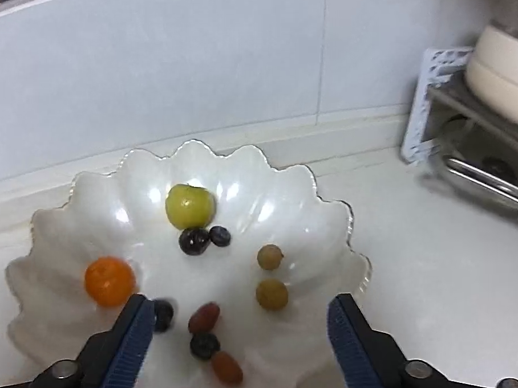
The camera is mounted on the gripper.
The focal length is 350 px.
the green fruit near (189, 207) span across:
48 mm
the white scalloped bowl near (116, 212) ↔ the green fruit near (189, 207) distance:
78 mm
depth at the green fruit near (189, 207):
324 mm
